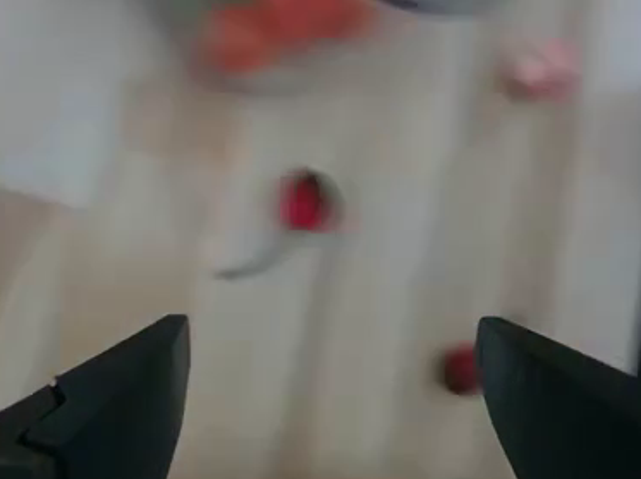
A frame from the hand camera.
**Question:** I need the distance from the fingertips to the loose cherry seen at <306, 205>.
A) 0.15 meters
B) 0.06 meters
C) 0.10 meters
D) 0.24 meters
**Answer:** C

